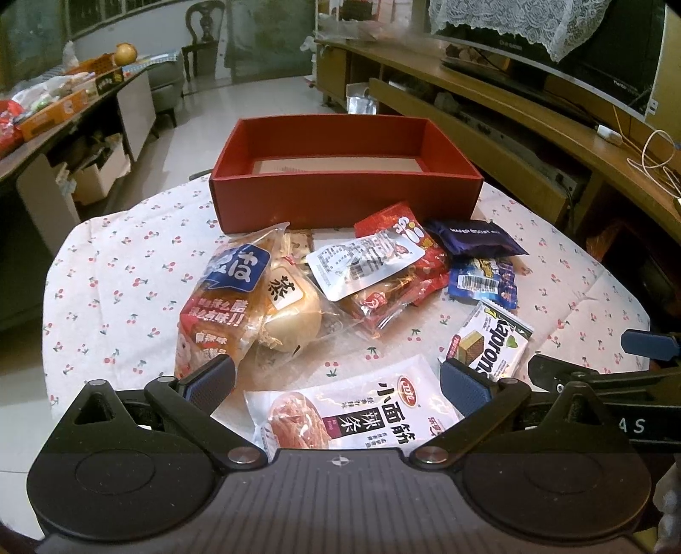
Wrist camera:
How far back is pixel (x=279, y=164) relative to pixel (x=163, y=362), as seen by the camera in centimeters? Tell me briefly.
21.4 cm farther.
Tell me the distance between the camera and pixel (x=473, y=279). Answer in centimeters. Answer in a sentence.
Its depth is about 28.3 cm.
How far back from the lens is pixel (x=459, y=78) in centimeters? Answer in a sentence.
Pixel (x=459, y=78) sits about 53.8 cm away.
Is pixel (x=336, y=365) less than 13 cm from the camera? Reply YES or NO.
NO.
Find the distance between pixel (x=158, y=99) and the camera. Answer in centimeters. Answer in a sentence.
That's 120.3 cm.
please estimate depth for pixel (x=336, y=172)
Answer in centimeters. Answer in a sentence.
The depth is 29.2 cm.
